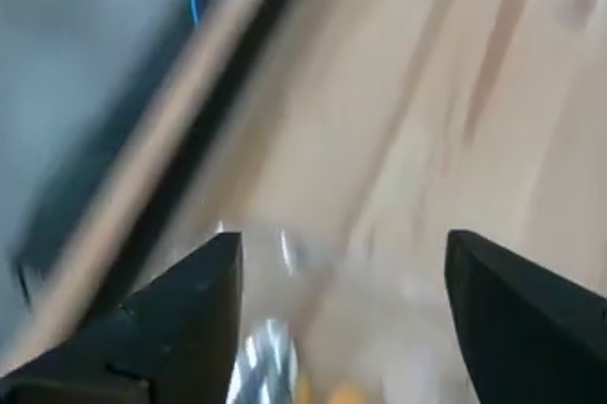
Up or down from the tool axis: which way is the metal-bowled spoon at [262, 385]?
You'd move down.
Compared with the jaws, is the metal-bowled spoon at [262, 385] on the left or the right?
Confirmed: left.
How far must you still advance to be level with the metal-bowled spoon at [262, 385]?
Approx. 0.145 metres.
